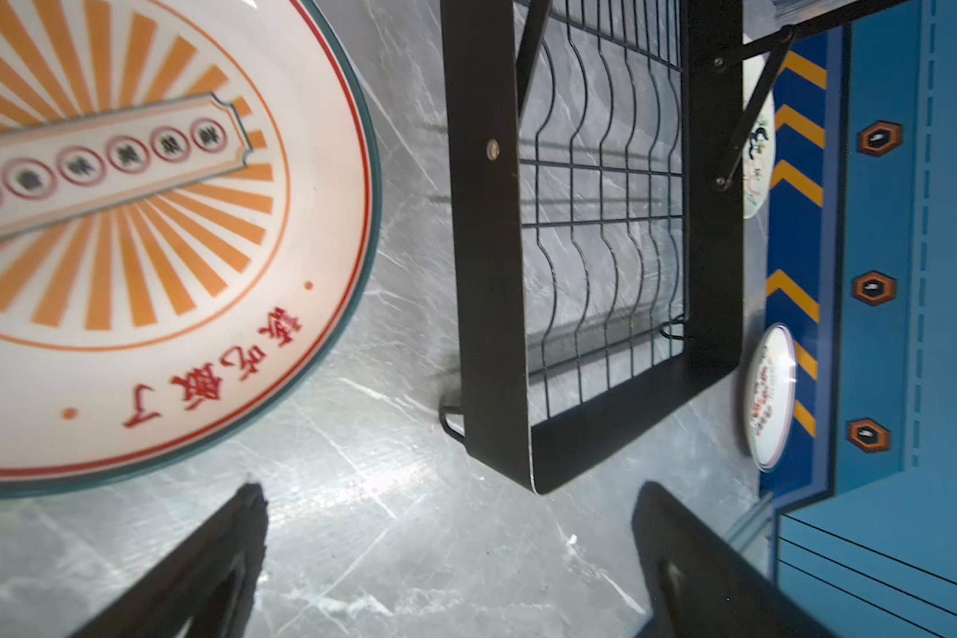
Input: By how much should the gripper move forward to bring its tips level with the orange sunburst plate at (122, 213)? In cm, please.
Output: 8.1 cm
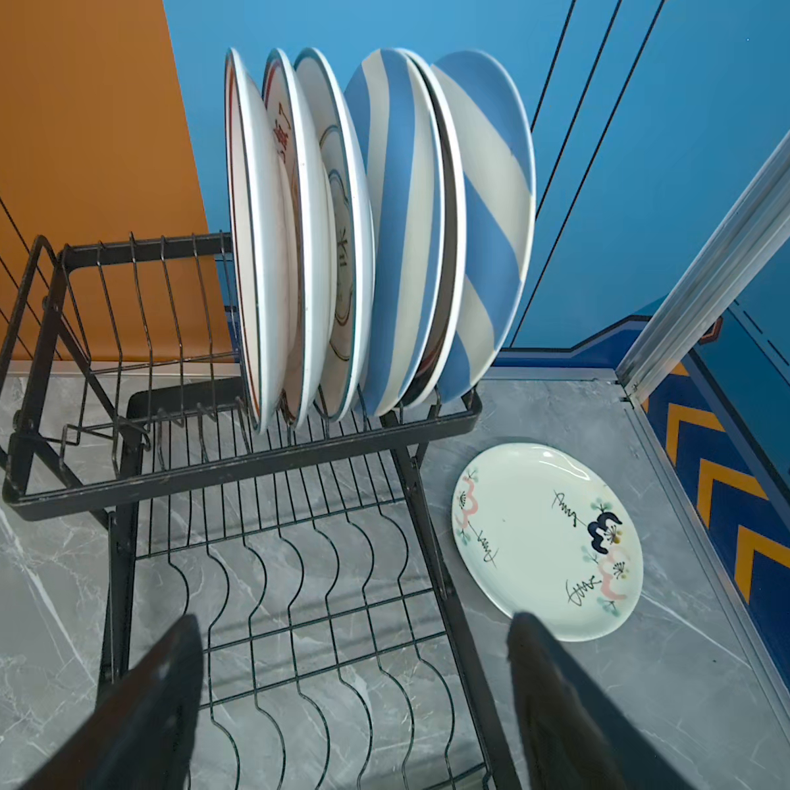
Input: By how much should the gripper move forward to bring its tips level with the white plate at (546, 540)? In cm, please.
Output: 29.1 cm
